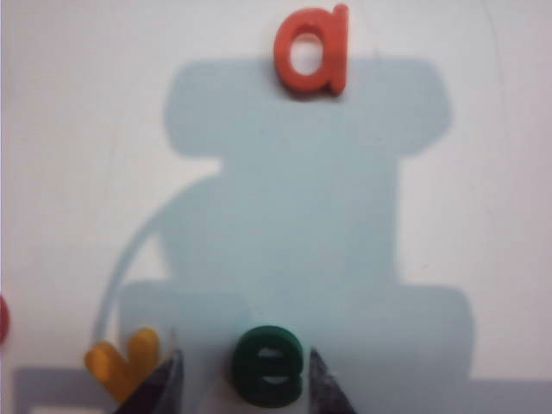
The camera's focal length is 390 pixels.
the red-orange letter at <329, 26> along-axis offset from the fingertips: 5.6 cm
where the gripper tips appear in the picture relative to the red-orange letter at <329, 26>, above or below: Below
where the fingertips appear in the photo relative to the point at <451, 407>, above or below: Above
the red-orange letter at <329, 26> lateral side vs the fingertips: Right
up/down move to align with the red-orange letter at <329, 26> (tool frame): Up 6.7 cm
